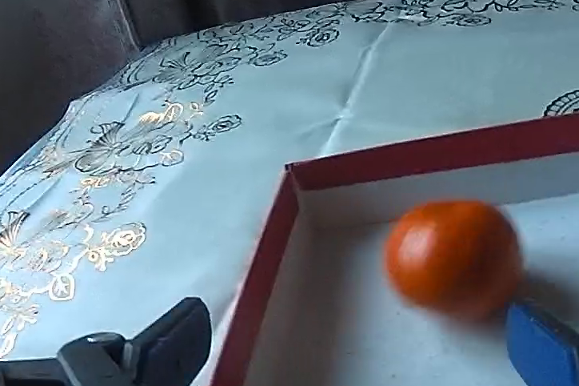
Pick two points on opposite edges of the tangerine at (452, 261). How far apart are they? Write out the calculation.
Actual size ≈ 3.6 cm
Endpoints: (438, 310), (471, 200)
Size in pixels = sqrt((471 - 438)^2 + (310 - 200)^2) = 115 px
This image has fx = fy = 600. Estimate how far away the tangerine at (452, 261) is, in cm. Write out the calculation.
Distance = focal length * actual size / size in pixels = 600 * 3.6 / 115 = 18.8 cm
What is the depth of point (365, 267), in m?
0.227
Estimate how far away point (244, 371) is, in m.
0.170
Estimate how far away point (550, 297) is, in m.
0.191
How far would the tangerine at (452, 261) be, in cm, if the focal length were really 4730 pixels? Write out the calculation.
Distance = focal length * actual size / size in pixels = 4730 * 3.6 / 115 = 148.1 cm
